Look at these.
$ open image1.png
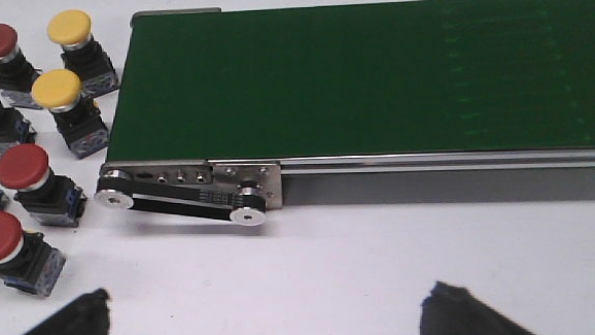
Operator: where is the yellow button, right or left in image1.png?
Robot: left
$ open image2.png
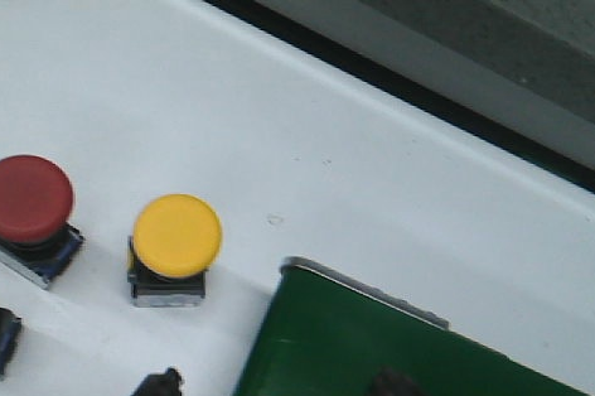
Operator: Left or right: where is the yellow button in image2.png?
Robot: left
